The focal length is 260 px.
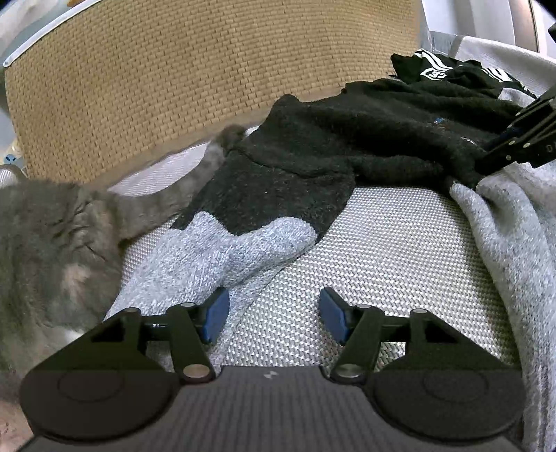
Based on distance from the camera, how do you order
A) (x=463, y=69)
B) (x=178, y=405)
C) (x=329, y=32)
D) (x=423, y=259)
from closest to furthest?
(x=178, y=405) → (x=423, y=259) → (x=463, y=69) → (x=329, y=32)

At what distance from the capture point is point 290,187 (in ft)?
0.801

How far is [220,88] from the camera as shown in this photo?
43.2cm

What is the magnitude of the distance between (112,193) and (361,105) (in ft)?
1.293

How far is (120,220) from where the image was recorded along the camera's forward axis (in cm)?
24.6

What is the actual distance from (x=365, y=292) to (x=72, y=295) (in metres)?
0.231

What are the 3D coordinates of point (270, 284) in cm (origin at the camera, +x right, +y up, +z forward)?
(-0.8, -3.3, 17.6)

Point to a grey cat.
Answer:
(52, 243)

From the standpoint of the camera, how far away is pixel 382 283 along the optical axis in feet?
0.516

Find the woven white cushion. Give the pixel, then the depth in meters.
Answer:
[382, 243], 0.181 meters

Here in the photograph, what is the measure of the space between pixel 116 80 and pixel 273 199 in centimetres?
41.1

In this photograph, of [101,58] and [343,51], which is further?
[343,51]

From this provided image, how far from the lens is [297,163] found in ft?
0.879

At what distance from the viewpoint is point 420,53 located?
0.497 meters

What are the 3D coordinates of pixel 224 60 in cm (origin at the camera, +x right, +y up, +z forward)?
(-11.0, 33.5, 41.0)

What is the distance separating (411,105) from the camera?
1.202ft

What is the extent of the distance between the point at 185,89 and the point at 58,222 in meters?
0.348

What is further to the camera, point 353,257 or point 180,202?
point 180,202

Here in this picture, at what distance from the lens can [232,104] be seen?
0.452 metres
